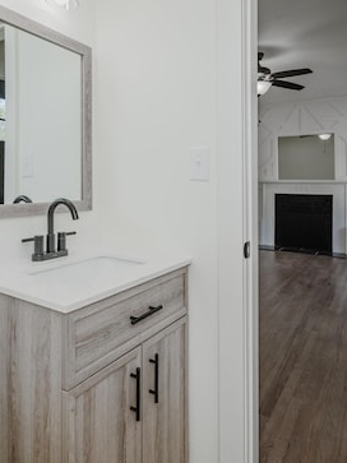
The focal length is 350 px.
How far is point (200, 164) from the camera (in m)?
1.32
